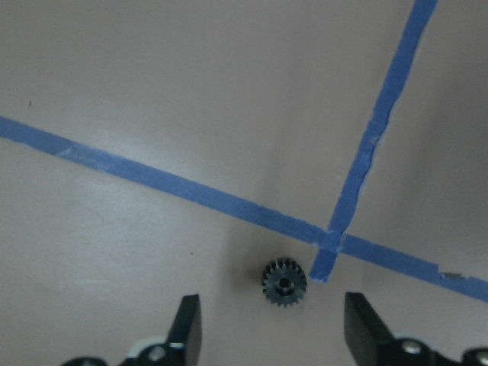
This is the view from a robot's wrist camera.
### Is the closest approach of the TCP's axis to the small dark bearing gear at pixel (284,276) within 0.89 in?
yes

